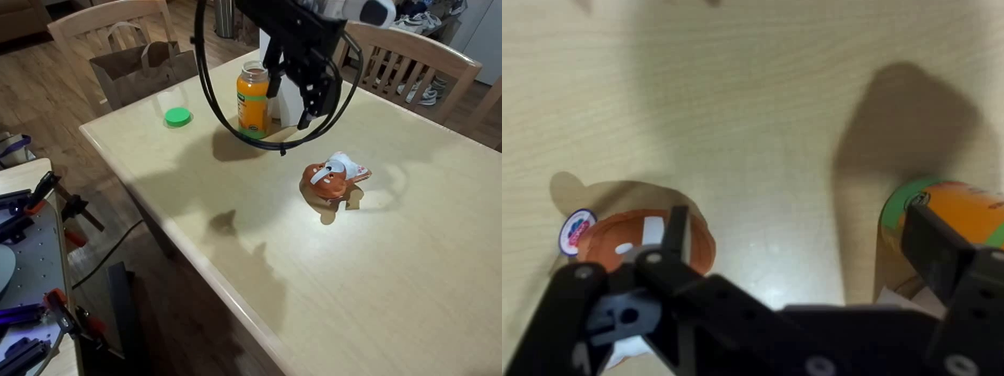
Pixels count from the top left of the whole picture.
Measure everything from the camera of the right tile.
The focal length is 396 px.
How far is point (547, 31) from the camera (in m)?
0.31
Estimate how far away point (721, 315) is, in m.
0.09
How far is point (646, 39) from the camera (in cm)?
31.9
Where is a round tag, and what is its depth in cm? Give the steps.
Position in the image: (577, 232)
Opposite edges: (562, 253), (588, 209)
Size in the image = √((588 - 562)² + (253 - 209)²) = 51 px
True size ≈ 3.7 cm
Distance from the camera = focal length × true size / size in the image = 396 × 3.7 / 51 = 28.7 cm
